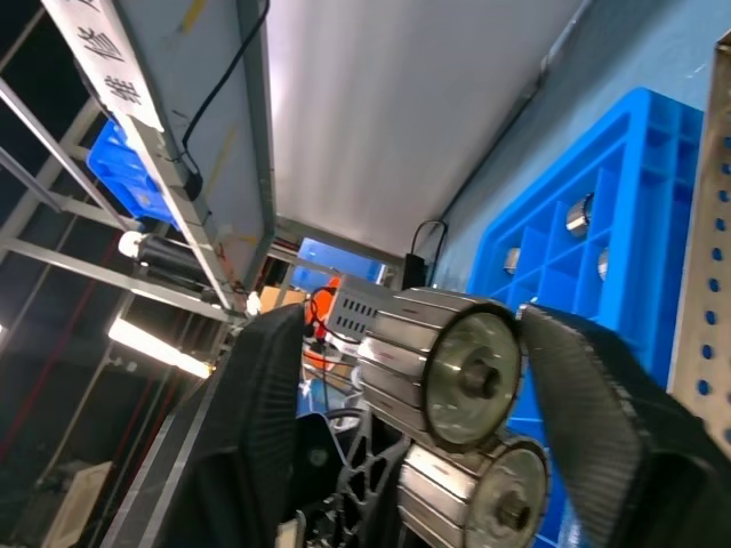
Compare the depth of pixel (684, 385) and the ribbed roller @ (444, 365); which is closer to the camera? The ribbed roller @ (444, 365) is the nearer one.
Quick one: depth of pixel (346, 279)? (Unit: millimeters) It's 726 millimeters away.
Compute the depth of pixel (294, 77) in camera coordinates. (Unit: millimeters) About 780 millimeters from the camera.
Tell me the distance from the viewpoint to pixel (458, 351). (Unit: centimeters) It's about 9.9 centimeters away.
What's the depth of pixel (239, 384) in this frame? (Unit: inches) Roughly 2.9 inches.
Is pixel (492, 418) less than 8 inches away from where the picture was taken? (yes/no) Yes.
